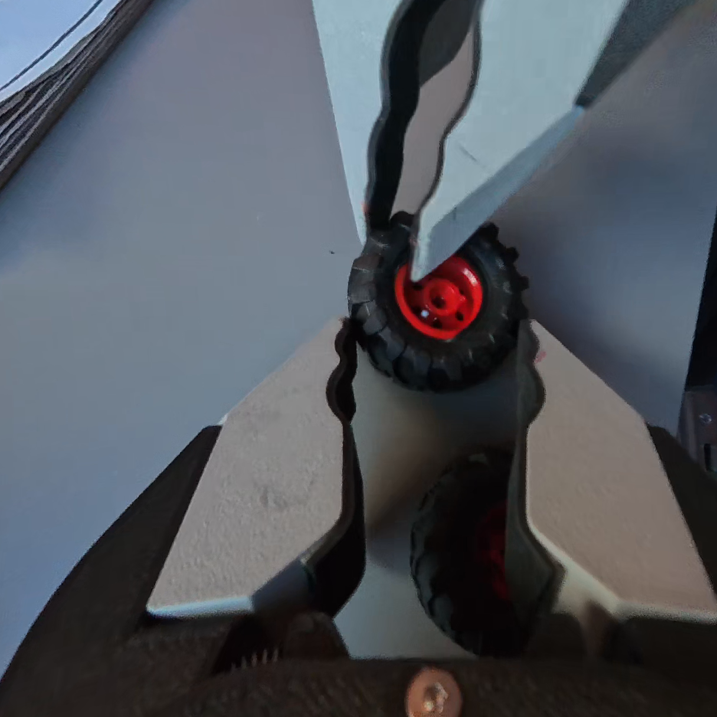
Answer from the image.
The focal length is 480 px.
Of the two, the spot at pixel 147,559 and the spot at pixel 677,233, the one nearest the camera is the spot at pixel 147,559.
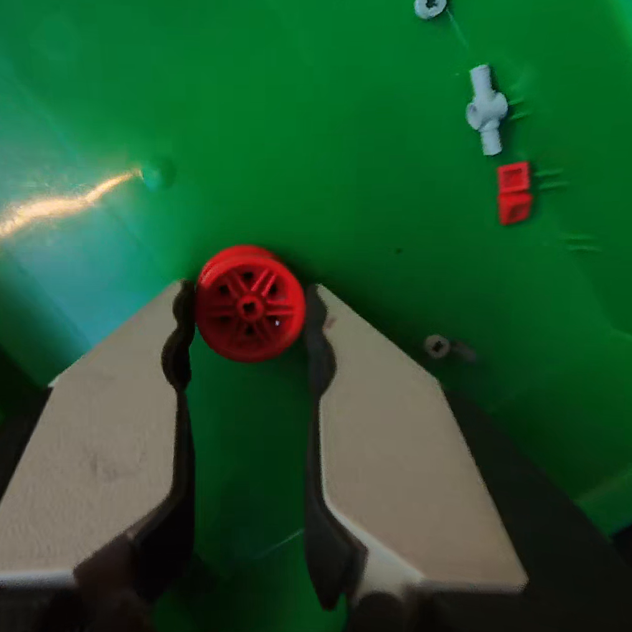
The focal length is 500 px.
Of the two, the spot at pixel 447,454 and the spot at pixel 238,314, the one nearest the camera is the spot at pixel 447,454.
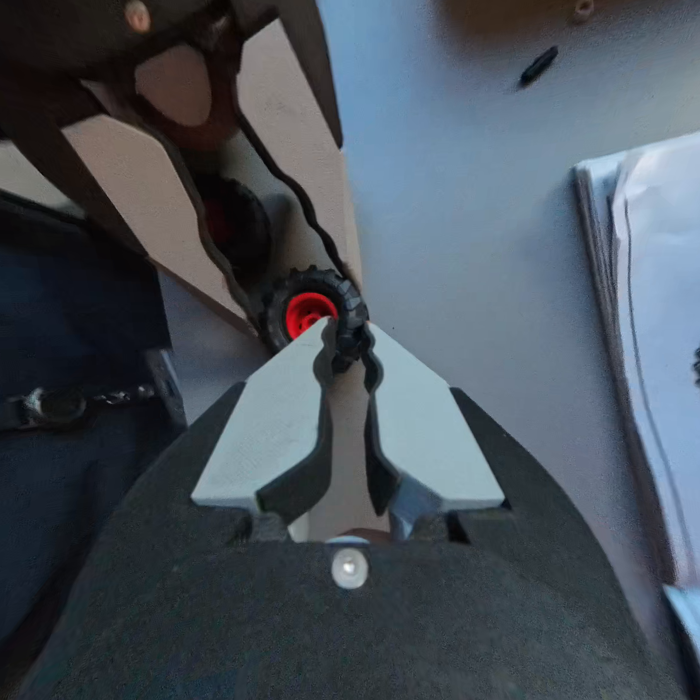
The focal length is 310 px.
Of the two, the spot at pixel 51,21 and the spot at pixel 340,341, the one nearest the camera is the spot at pixel 51,21.
